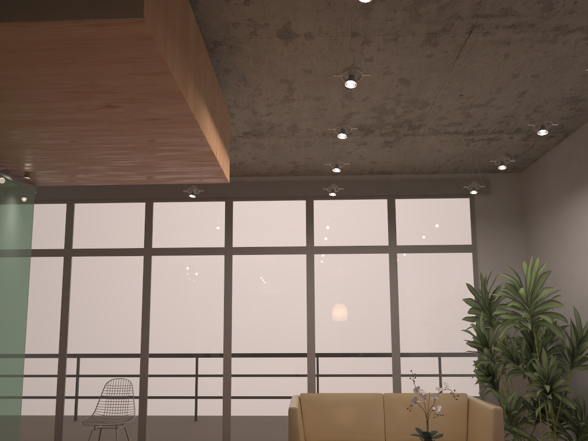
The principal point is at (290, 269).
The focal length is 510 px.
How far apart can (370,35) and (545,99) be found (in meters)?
1.91

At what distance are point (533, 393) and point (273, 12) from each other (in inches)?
148

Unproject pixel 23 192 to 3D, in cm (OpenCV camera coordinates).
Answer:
(-209, -61, 397)

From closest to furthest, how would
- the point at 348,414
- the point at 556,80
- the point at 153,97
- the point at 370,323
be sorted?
1. the point at 153,97
2. the point at 556,80
3. the point at 348,414
4. the point at 370,323

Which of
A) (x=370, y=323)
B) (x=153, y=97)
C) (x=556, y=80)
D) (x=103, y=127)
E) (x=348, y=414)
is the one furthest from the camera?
(x=370, y=323)

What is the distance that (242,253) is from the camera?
249 inches

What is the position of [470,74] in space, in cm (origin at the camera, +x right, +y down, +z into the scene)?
(140, -151, 394)

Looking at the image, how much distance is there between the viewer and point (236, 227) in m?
6.37

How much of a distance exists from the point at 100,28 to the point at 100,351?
4.89 m

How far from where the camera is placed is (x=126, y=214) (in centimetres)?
644

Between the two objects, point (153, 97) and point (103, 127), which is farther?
point (103, 127)

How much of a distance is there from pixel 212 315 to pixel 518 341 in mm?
3445

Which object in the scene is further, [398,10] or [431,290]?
[431,290]

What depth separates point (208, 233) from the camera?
6.37 metres

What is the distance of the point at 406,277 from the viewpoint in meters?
6.21

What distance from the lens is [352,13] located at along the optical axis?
3.18m

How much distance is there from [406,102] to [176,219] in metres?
3.27

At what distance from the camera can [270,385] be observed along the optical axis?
20.0 ft

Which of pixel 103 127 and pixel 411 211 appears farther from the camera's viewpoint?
pixel 411 211

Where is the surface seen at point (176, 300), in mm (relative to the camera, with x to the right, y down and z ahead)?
(-1410, 376, 6282)

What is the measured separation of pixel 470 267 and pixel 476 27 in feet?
11.2

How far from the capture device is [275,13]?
3.18 meters

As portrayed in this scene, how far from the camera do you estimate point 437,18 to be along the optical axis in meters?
3.23
